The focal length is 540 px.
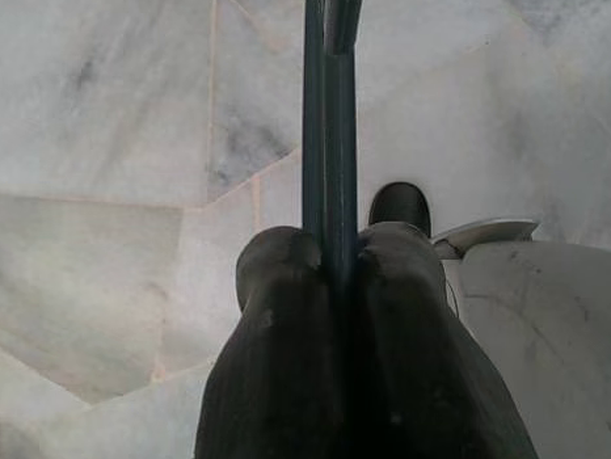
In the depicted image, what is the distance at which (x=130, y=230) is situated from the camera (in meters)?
0.666

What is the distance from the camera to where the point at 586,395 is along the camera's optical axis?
140mm

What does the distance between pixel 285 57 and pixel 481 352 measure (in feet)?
1.968

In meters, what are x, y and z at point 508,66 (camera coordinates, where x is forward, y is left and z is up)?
(0.608, -0.232, 0.187)

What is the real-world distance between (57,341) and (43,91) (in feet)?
1.056

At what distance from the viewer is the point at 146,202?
66.0cm

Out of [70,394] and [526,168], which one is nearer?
[526,168]

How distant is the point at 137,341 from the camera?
680 mm

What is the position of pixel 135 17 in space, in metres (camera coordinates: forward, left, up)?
(0.637, 0.206, 0.257)

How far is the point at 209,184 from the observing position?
2.128 feet

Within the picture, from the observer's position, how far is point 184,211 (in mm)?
657

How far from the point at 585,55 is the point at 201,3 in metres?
0.449

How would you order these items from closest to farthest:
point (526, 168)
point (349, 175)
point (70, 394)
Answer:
point (349, 175) < point (526, 168) < point (70, 394)

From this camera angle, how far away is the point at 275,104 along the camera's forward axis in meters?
0.629

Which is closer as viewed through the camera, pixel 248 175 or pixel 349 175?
pixel 349 175

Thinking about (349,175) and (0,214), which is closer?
(349,175)

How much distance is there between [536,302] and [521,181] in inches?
18.62

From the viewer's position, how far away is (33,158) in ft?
2.192

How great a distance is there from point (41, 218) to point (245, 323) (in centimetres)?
68.8

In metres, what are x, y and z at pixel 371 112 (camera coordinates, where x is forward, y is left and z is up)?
(0.620, -0.078, 0.137)

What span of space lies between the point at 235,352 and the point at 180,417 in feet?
2.211

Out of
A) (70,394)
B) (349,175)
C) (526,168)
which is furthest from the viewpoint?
(70,394)

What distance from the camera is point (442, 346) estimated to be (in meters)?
0.065
